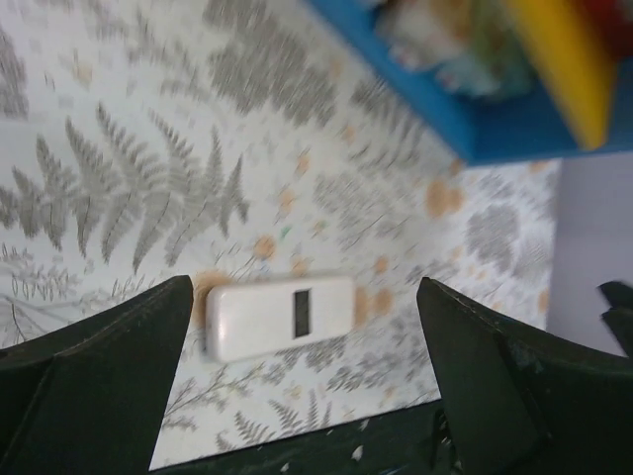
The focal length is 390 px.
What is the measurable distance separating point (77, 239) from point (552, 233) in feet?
2.374

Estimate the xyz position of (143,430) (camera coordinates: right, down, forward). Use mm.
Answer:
(-46, 53, 108)

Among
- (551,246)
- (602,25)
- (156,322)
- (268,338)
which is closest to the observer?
(156,322)

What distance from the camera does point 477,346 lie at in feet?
0.325

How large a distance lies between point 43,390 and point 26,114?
194 millimetres

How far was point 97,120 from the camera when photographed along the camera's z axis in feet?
0.737

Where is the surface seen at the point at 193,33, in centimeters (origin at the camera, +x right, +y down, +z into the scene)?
(-7.7, -14.0, 25.8)

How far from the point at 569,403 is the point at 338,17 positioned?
1.109ft

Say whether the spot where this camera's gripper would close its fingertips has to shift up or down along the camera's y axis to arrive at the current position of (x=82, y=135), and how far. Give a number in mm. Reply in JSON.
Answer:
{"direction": "up", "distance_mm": 79}

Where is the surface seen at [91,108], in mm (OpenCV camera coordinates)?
(-126, -77, 222)

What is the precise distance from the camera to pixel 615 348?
0.635 m

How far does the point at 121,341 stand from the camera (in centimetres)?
9.5

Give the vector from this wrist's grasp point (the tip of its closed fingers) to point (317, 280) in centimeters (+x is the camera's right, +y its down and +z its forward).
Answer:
(0.9, 1.4, 16.4)

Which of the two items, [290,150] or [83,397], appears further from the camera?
[290,150]

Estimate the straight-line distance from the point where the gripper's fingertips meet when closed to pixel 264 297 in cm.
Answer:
13.6

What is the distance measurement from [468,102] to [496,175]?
0.128 meters

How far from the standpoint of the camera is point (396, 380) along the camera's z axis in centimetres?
41.1

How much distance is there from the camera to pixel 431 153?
43.6 cm

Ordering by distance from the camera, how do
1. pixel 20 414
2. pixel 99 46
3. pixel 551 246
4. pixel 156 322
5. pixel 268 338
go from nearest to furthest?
pixel 20 414, pixel 156 322, pixel 99 46, pixel 268 338, pixel 551 246

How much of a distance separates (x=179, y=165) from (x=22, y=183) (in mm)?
87

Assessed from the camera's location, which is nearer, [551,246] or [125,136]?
[125,136]

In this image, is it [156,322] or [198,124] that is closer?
[156,322]

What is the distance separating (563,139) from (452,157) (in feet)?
0.371

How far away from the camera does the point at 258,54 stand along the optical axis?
0.291m

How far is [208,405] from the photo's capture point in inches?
10.86

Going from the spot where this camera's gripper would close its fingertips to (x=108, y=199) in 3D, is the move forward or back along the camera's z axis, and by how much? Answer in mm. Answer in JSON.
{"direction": "forward", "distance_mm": 81}

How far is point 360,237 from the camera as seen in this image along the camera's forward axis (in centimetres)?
36.8
